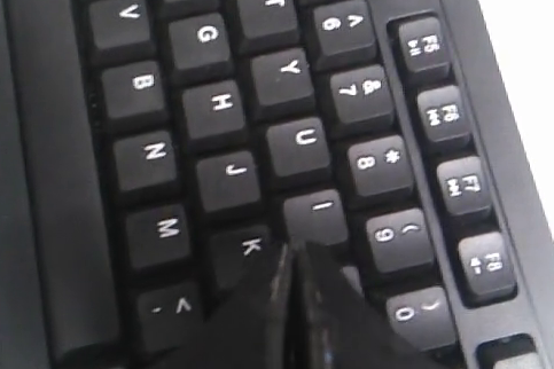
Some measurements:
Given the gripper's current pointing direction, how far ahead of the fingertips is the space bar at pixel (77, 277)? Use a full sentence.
Along the gripper's pointing direction, the space bar at pixel (77, 277) lies ahead of the fingertips by 17 mm.

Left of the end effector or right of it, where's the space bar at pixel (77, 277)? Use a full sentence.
The space bar at pixel (77, 277) lies to the gripper's left.

